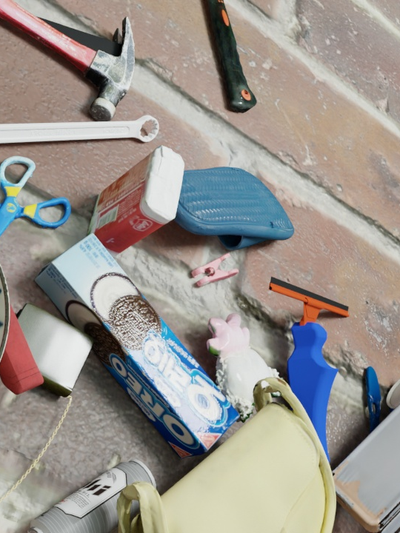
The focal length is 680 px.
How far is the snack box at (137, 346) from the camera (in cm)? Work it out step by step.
Opposite edges: (60, 254), (215, 442)
Real size: about 23.0 cm
Size in pixels = sqrt((215 - 60)^2 + (442 - 254)^2) = 244 px
Depth = focal length * real size / size in pixels = 680 * 23.0 / 244 = 64.1 cm
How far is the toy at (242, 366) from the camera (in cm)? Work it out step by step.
Opposite edges: (211, 318), (245, 420)
Real size: about 11.3 cm
Size in pixels = sqrt((245 - 211)^2 + (420 - 318)^2) = 108 px
Depth = focal length * real size / size in pixels = 680 * 11.3 / 108 = 71.1 cm
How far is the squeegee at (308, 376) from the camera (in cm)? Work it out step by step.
Opposite edges: (292, 285), (326, 455)
Real size: about 19.2 cm
Size in pixels = sqrt((326 - 292)^2 + (455 - 285)^2) = 173 px
Depth = focal length * real size / size in pixels = 680 * 19.2 / 173 = 75.5 cm
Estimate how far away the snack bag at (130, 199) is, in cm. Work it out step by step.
Opposite edges: (90, 233), (183, 160)
Real size: about 11.7 cm
Size in pixels = sqrt((183 - 90)^2 + (233 - 160)^2) = 118 px
Depth = focal length * real size / size in pixels = 680 * 11.7 / 118 = 67.4 cm
